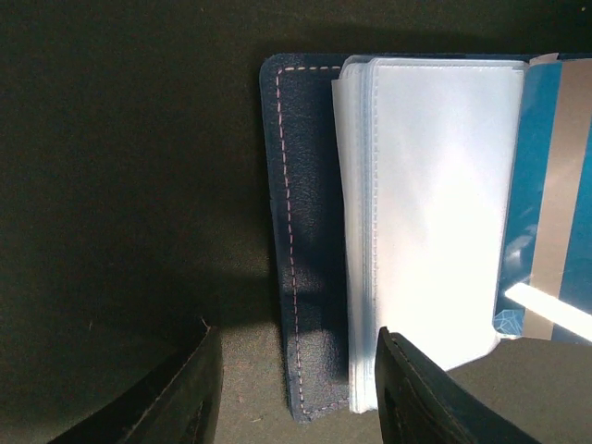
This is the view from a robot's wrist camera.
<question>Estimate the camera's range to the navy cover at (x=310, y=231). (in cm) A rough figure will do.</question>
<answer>about 10 cm</answer>
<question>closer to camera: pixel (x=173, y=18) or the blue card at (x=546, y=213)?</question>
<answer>pixel (x=173, y=18)</answer>
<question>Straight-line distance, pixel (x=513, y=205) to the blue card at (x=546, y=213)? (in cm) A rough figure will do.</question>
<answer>about 1 cm</answer>
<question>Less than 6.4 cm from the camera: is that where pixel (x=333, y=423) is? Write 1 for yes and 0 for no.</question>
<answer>0</answer>
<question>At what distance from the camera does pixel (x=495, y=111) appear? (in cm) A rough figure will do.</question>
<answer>about 11 cm</answer>
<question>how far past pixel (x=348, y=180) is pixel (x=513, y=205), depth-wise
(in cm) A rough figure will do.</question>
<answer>about 2 cm</answer>
